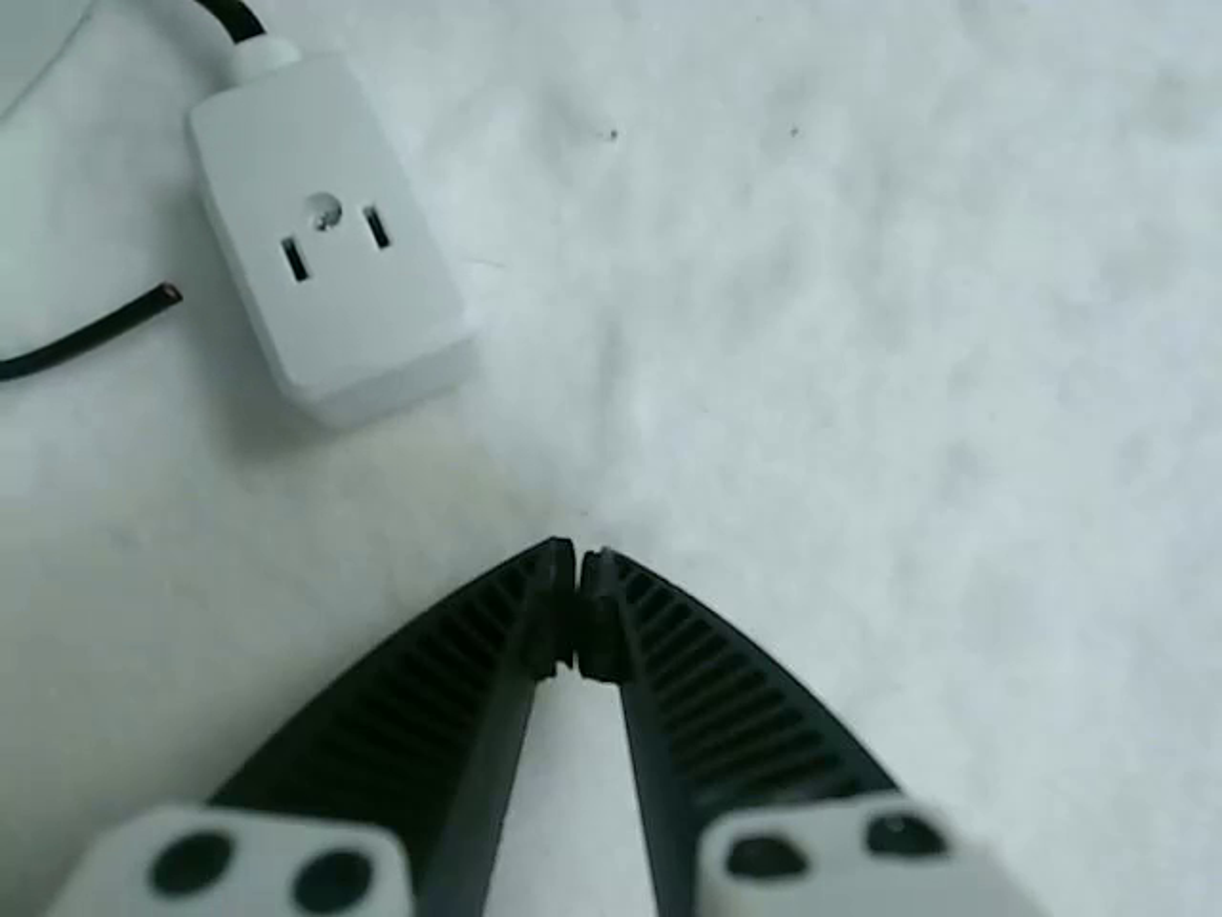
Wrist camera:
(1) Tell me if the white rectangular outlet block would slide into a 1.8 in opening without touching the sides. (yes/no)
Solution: yes
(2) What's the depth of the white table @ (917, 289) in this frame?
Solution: 5.8 in
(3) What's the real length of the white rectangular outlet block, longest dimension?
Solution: 2.1 in
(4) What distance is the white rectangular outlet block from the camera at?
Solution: 4.9 in
